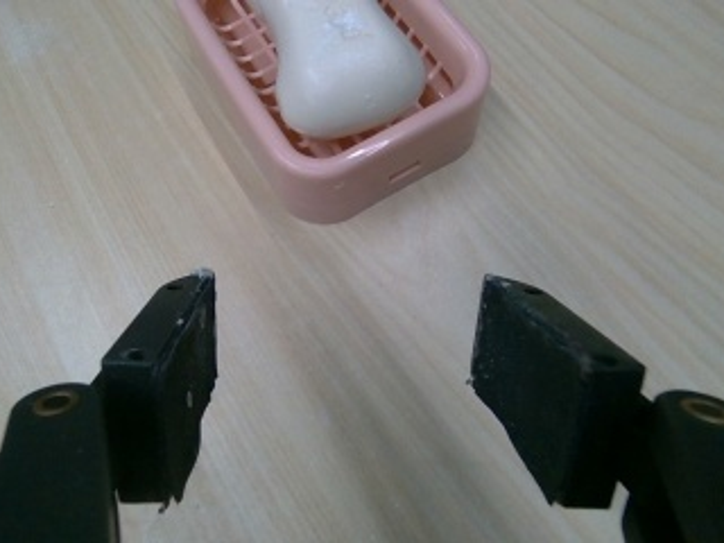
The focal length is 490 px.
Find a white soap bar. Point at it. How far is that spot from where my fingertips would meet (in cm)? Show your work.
Where the fingertips would meet: pixel (336, 309), depth ≈ 11.2 cm
White soap bar: pixel (349, 82), depth ≈ 15.6 cm
Forward = object depth − fingertip depth = 15.6 − 11.2 = 4.4 cm
Right of the fingertips ≈ 0.8 cm
Down from the fingertips ≈ -6.9 cm
Total distance = √(forward² + right² + down²) = √(4.4² + 0.8² + (-6.9)²) = 8.2 cm
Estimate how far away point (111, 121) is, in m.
0.215
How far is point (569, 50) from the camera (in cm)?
20.0
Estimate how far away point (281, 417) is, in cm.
16.7
